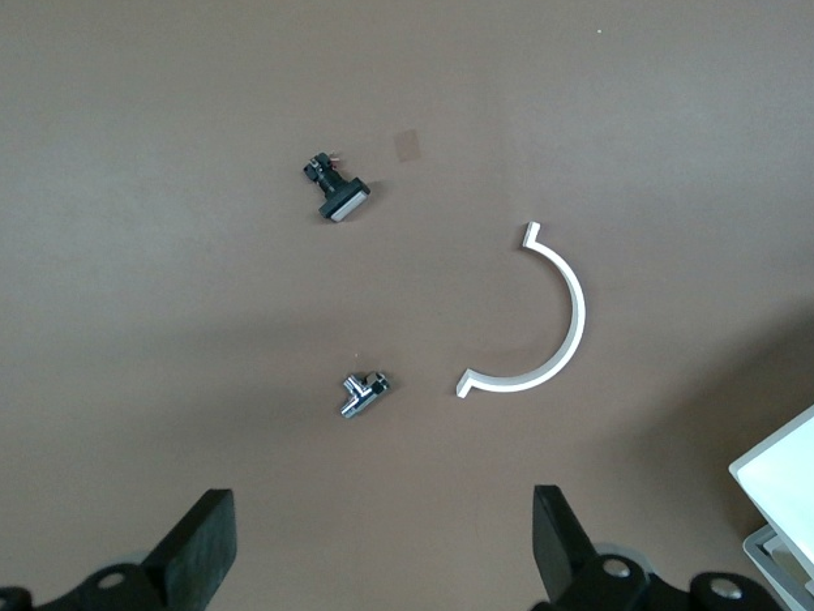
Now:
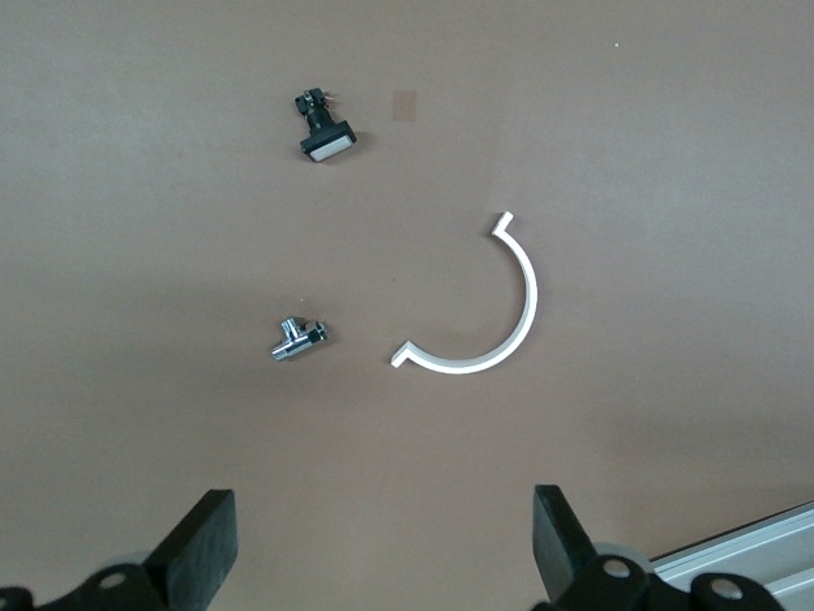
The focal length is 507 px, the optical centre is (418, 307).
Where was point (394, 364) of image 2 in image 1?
[460, 395]
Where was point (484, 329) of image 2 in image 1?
[539, 339]
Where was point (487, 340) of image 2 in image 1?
[544, 348]
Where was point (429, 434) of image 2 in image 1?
[510, 452]
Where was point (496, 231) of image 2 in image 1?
[526, 243]
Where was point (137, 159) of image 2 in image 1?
[172, 264]
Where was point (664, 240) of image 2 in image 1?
[696, 208]
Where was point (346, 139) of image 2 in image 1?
[361, 194]
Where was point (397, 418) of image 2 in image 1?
[475, 445]
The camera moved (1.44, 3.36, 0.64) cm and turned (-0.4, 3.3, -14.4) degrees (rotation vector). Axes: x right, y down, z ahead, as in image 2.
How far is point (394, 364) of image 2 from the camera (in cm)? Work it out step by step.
Same point in image 1: (460, 395)
Lens distortion: small
Without the rotation = (460, 395) rotated by (0.4, -3.3, 14.4) degrees = (408, 395)
Disparity in y = 395 - 364 = 31 px
Pixels from centre = 395 - 307 = 88 px
Depth = (focal length × move down - pixels from centre × move ahead) / disparity = (507 × 3.36 - 88 × 0.64) / 31 = (1703.52 - 56.32) / 31 = 1647.2 / 31 = 53.1 cm
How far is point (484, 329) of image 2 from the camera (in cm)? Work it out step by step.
Same point in image 1: (539, 339)
Lens distortion: small
Without the rotation = (539, 339) rotated by (0.4, -3.3, 14.4) degrees = (498, 360)
Disparity in y = 360 - 329 = 31 px
Pixels from centre = 360 - 307 = 53 px
Depth = (focal length × move down - pixels from centre × move ahead) / disparity = (507 × 3.36 - 53 × 0.64) / 31 = (1703.52 - 33.92) / 31 = 1669.6 / 31 = 53.9 cm
